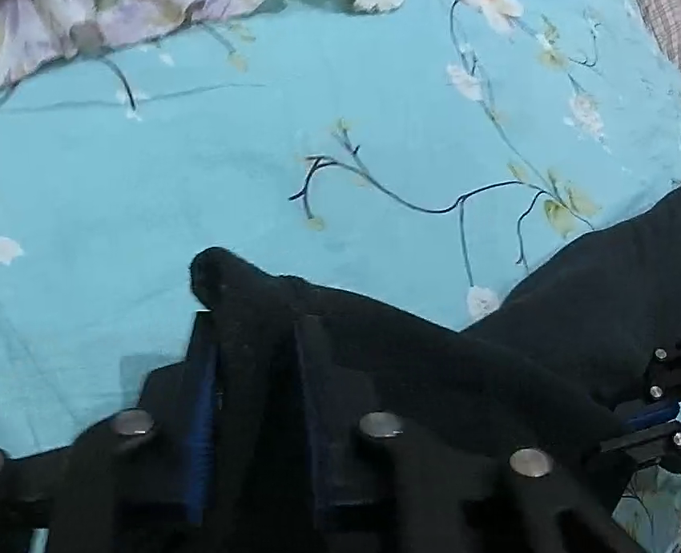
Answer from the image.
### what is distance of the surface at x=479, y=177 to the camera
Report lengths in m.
0.29 meters.

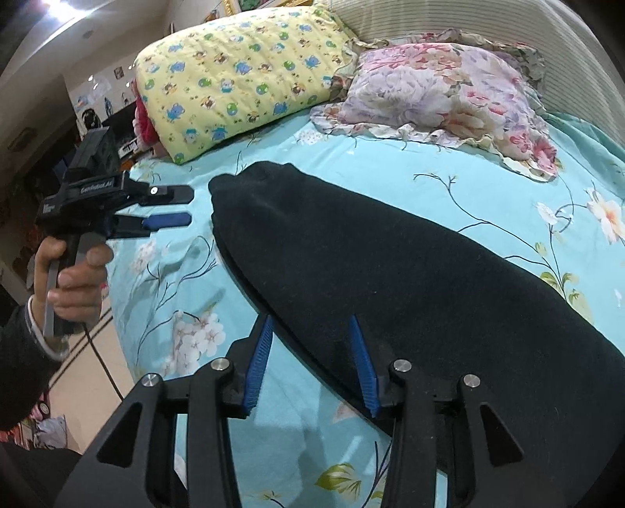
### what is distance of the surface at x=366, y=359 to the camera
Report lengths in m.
0.09 meters.

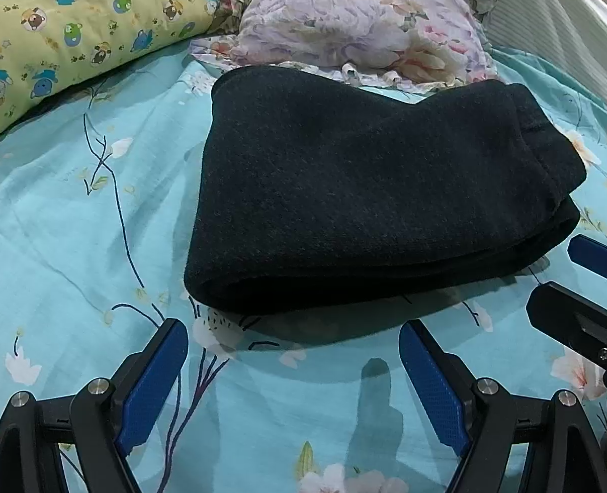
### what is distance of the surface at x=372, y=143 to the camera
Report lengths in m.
0.14 meters.

